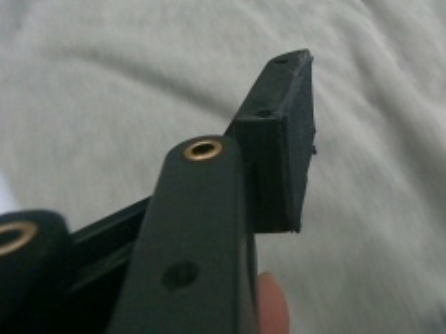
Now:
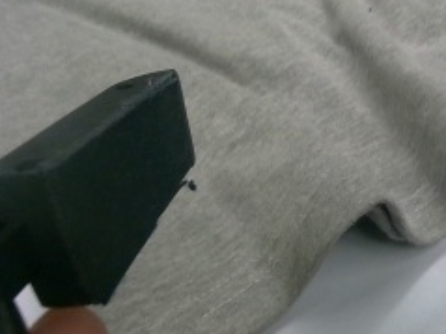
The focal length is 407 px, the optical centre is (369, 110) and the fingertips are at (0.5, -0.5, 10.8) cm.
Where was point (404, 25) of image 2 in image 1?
[434, 85]
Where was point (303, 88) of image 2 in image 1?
[346, 159]
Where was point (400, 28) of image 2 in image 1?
[431, 90]
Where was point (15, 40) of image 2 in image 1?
[58, 101]
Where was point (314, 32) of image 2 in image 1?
[348, 91]
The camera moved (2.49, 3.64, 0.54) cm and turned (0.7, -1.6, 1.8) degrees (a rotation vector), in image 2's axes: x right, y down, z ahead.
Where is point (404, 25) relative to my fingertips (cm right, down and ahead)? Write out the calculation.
In image 1: (434, 85)
Lens distortion: small
Corrected for the turn = (434, 85) rotated by (-0.7, 1.6, -1.8) degrees = (445, 88)
Shift in y = 88 − 25 = 63 px
Pixels from centre = 88 − 110 = -22 px
Depth = (focal length × move down − pixels from centre × move ahead) / shift = (407 × 3.64 − (-22) × 0.54) / 63 = (1481.48 − (-11.88)) / 63 = 1493.36 / 63 = 23.7 cm
Right of the camera = (x − centre x) × depth / focal length = (404 − 369) × 23.7 / 407 = 2.0 cm
Down from the camera = (y − centre y) × depth / focal length = (25 − 110) × 23.7 / 407 = -4.9 cm
Offset = (right, down, depth) − fingertips = (2.0, -4.9, 23.7) − (0.5, -0.5, 10.8) = (1.5, -4.4, 12.9) cm
Would closing now pinch that exact spot? no
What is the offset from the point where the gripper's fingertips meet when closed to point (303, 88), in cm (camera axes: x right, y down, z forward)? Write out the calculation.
In image 1: (346, 159)
Lens distortion: small
Corrected for the turn = (346, 159) rotated by (-0.7, 1.6, -1.8) degrees = (359, 165)
Shift in y = 165 − 88 = 77 px
Pixels from centre = 165 − 110 = 55 px
Depth = (focal length × move down − pixels from centre × move ahead) / shift = (407 × 3.64 − 55 × 0.54) / 77 = (1481.48 − 29.7) / 77 = 1451.78 / 77 = 18.9 cm
Right of the camera = (x − centre x) × depth / focal length = (303 − 369) × 18.9 / 407 = -3.1 cm
Down from the camera = (y − centre y) × depth / focal length = (88 − 110) × 18.9 / 407 = -1.0 cm
Offset = (right, down, depth) − fingertips = (-3.1, -1.0, 18.9) − (0.5, -0.5, 10.8) = (-3.6, -0.5, 8.1) cm
Would closing now pinch that exact spot? no
